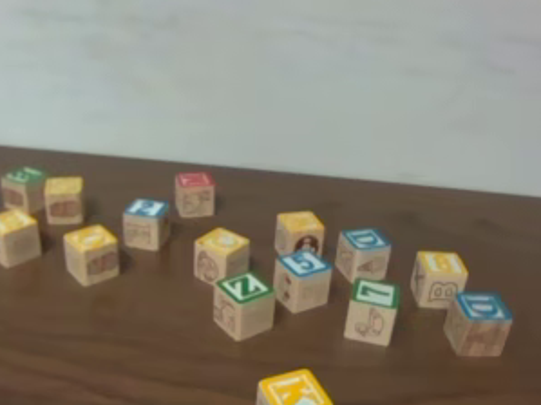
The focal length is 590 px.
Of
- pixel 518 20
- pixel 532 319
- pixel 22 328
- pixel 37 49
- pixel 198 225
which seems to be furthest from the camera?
pixel 37 49

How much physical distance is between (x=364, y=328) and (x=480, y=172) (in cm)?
30.0

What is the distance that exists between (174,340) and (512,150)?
40.6cm

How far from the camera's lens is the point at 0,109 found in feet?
2.058

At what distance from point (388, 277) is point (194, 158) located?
26.7 cm

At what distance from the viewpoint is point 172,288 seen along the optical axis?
1.394ft

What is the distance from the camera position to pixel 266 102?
0.601m

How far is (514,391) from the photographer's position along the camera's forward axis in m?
0.354

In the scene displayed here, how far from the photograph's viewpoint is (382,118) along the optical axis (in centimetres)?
59.9

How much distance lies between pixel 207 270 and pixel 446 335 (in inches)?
6.85

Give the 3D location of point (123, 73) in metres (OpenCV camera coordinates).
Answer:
(-0.149, -0.130, 0.600)

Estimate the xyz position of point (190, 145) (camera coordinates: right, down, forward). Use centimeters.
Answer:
(-8.5, -6.0, 62.8)

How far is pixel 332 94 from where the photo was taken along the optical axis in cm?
59.2

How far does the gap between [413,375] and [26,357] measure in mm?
239

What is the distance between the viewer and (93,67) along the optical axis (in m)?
0.600

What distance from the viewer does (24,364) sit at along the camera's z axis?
0.341 m

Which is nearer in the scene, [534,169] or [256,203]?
[256,203]

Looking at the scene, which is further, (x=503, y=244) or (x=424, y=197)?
(x=424, y=197)

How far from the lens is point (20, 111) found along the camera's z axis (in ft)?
2.056

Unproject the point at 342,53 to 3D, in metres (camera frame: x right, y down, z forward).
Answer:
(0.068, -0.141, 0.574)

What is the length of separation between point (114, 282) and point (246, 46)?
0.275m

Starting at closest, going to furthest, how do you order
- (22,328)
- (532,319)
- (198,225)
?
(22,328) → (532,319) → (198,225)
